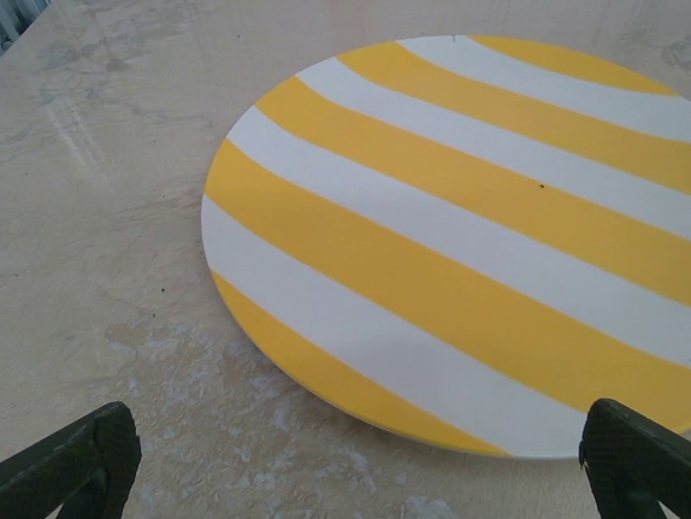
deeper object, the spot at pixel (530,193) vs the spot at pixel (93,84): spot at pixel (93,84)
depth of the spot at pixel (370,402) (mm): 153
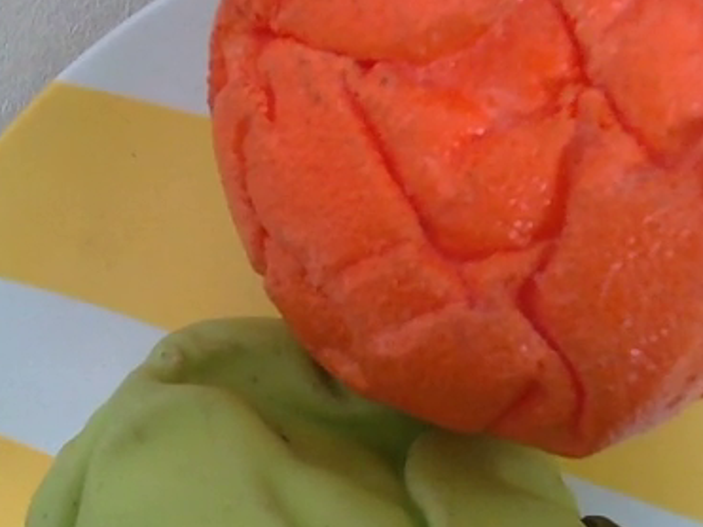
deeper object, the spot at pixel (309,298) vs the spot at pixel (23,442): spot at pixel (23,442)
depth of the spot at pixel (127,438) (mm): 72
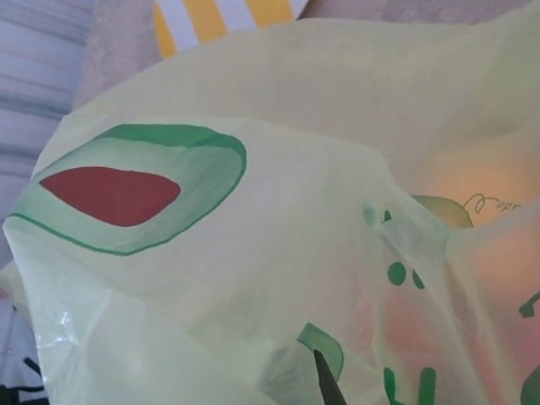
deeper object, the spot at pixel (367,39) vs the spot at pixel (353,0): spot at pixel (353,0)
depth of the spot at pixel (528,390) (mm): 192
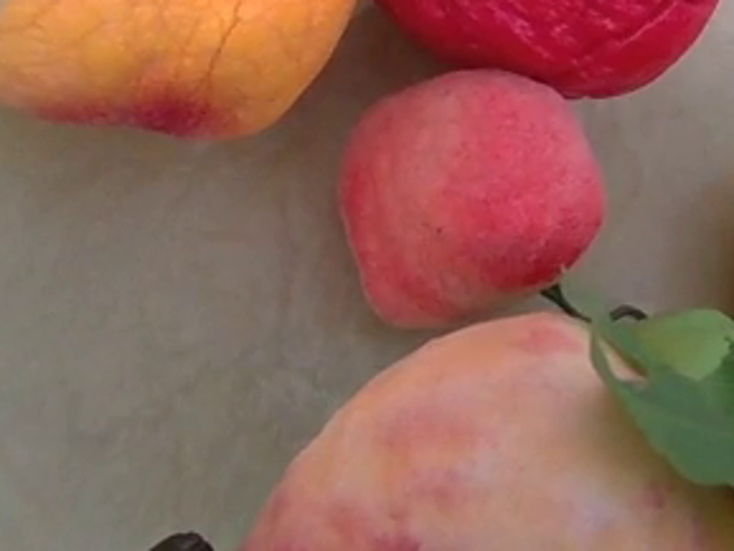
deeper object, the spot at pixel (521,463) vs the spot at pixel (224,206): spot at pixel (224,206)
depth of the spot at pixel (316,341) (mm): 172
